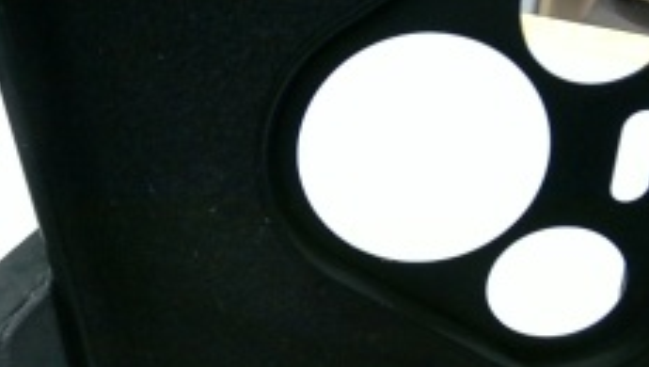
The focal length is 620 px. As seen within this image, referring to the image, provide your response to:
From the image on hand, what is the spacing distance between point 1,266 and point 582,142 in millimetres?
71

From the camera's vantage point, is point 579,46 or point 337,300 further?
point 579,46

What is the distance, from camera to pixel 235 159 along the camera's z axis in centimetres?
6.7

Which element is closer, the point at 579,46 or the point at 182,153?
the point at 182,153

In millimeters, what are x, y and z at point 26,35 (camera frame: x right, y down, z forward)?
(-29, -15, 60)

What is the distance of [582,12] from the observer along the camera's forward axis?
5.885 ft

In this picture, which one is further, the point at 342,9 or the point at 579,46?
the point at 579,46

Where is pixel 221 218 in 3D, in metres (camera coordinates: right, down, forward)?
(-0.012, 0.004, 0.069)

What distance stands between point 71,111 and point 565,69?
381 mm

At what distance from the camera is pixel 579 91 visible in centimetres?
6.4

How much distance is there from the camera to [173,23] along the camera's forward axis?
62 mm

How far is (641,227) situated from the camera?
0.228 feet

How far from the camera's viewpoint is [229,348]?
75 mm

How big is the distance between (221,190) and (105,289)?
2.0 cm

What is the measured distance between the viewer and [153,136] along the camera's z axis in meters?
0.066

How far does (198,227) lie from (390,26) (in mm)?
30

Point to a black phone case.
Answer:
[404, 207]

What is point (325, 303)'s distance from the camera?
73 mm
